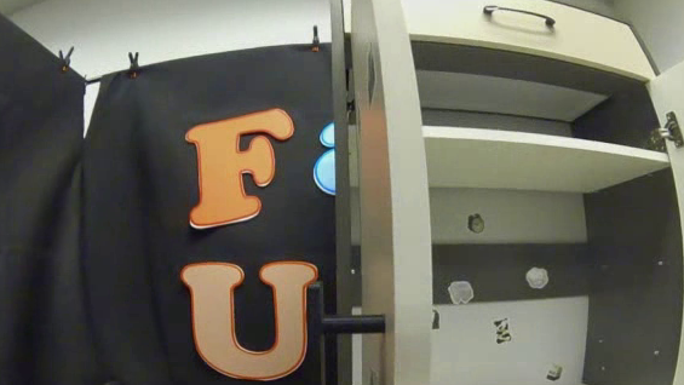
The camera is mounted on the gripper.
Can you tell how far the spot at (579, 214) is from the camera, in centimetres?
66.3 centimetres or so.

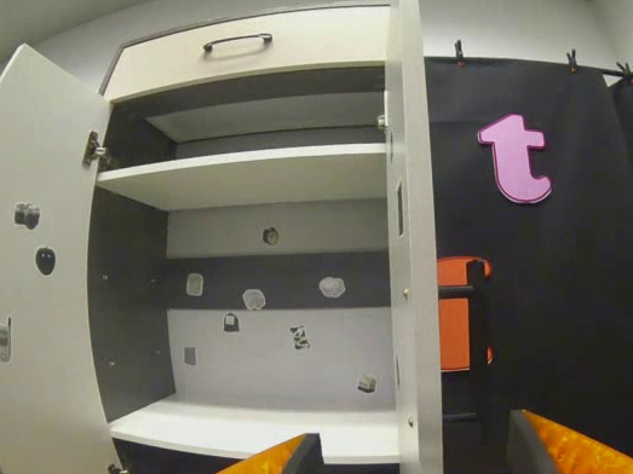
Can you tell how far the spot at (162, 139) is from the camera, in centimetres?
38.3 centimetres or so.

